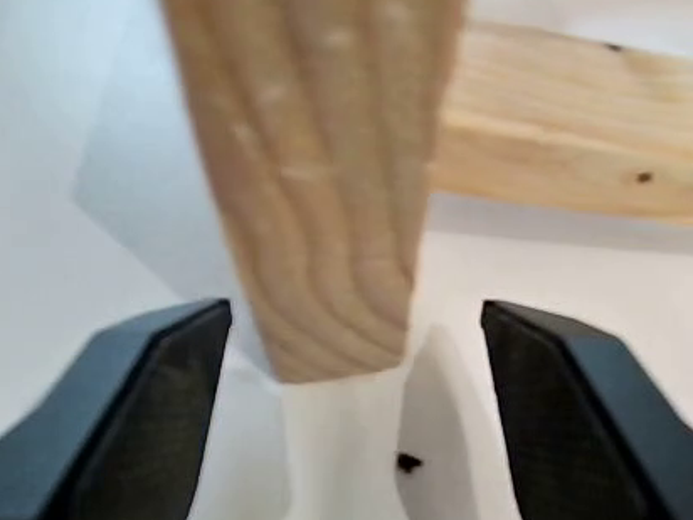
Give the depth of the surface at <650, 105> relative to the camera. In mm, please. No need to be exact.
121 mm
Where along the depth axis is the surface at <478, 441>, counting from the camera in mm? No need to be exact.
105 mm
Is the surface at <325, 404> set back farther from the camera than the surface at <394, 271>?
yes
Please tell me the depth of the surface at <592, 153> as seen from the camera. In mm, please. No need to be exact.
111 mm
